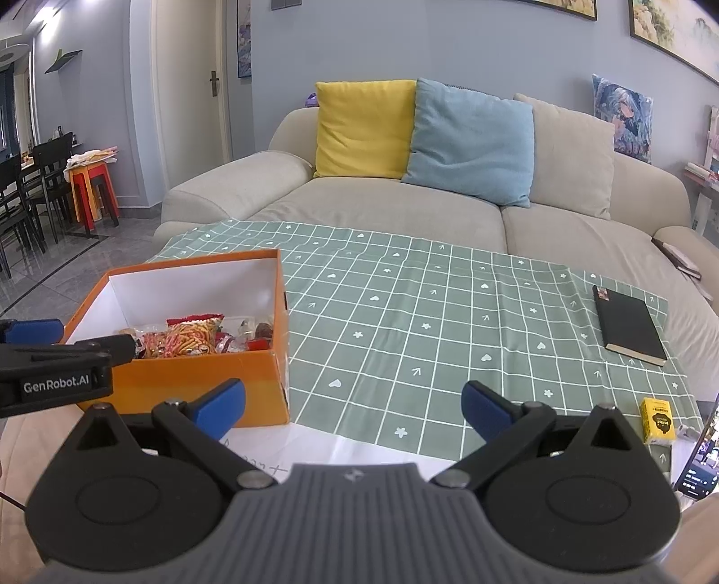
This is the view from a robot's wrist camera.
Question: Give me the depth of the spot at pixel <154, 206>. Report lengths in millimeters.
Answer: 2101 millimeters, roughly.

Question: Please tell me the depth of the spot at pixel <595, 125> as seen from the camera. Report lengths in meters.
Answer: I'd estimate 0.887 meters.

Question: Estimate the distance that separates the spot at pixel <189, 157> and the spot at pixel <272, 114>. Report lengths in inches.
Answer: roughly 50.5 inches

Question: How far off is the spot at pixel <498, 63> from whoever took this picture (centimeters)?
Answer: Somewhere near 105.9 centimeters.

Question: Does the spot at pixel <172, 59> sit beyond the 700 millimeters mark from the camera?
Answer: Yes

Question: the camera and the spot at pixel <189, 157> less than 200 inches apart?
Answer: Yes

